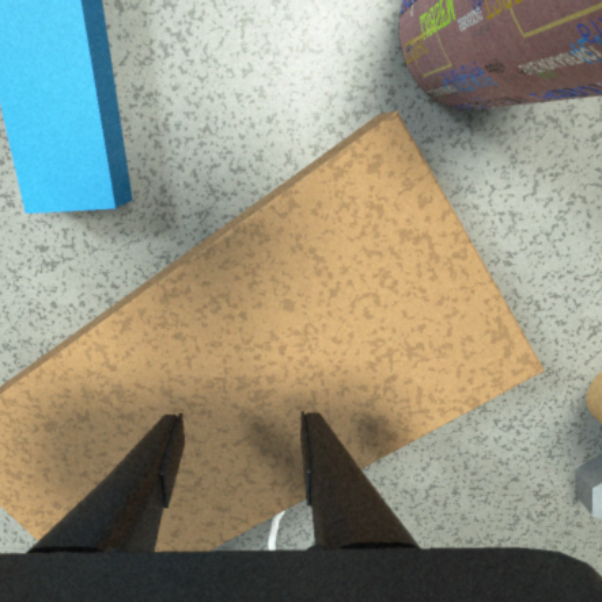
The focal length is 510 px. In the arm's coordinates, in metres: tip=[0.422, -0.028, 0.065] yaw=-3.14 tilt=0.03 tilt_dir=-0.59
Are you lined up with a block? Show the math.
Block: pixel (59, 102)
Going straight down, the gripper lands at: (248, 386)
Error right in the picture ≈ -0.057 m
Error up in the picture ≈ 0.094 m
Picture right, in the arm's axes = (cos(yaw), sin(yaw)) = (cos(-3.14), sin(-3.14)) = (-1.000, -0.002)
Picture up, in the arm's axes = (-sin(yaw), cos(yaw)) = (0.002, -1.000)
Move = error right × picture right + error up × picture up = -0.057 × (-1.000, -0.002) + 0.094 × (0.002, -1.000) = (0.057, -0.094) m
Target = tip + move = (0.422, -0.028) + (0.057, -0.094) = (0.479, -0.122) m
Length of the move = √(0.057² + (-0.094)²) = 0.110 m
Lined up (within 0.02 m)? 0.110 ≥ 0.02, so no
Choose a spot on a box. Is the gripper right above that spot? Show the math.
Box: pixel (261, 348)
Going straight down, the gripper lands at: (248, 386)
Error right in the picture ≈ 0.005 m
Error up in the picture ≈ 0.014 m
Picture right, in the arm's axes = (cos(yaw), sin(yaw)) = (cos(-3.14), sin(-3.14)) = (-1.000, -0.002)
Picture up, in the arm's axes = (-sin(yaw), cos(yaw)) = (0.002, -1.000)
Move = error right × picture right + error up × picture up = 0.005 × (-1.000, -0.002) + 0.014 × (0.002, -1.000) = (-0.005, -0.014) m
Target = tip + move = (0.422, -0.028) + (-0.005, -0.014) = (0.417, -0.042) m
Length of the move = √((-0.005)² + (-0.014)²) = 0.015 m
Lined up (within 0.02 m)? 0.015 < 0.02, so yes
